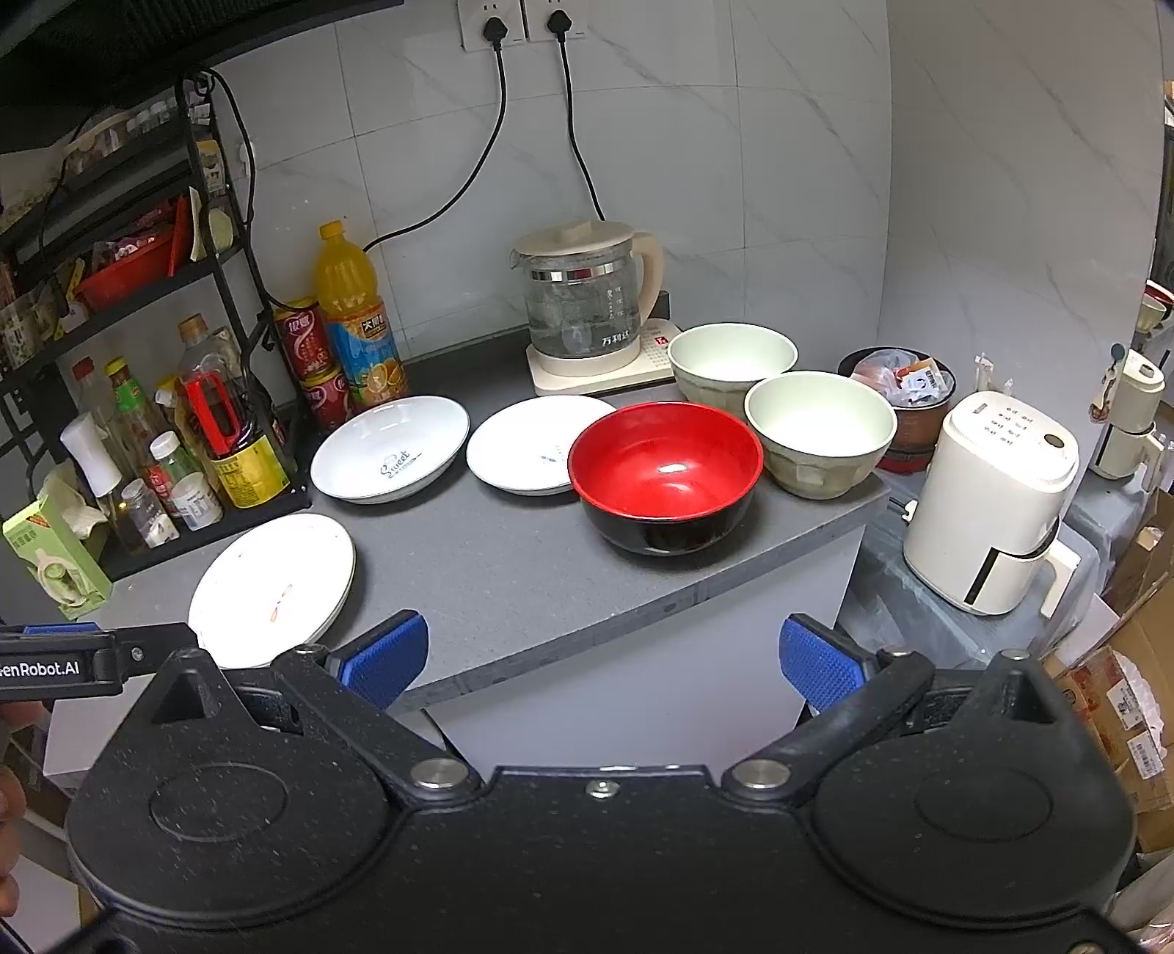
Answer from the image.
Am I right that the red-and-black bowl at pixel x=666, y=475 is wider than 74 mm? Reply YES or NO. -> YES
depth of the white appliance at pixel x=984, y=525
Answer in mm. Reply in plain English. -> Close to 546 mm.
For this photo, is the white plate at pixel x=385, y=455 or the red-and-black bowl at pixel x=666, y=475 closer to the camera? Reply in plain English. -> Should be the red-and-black bowl.
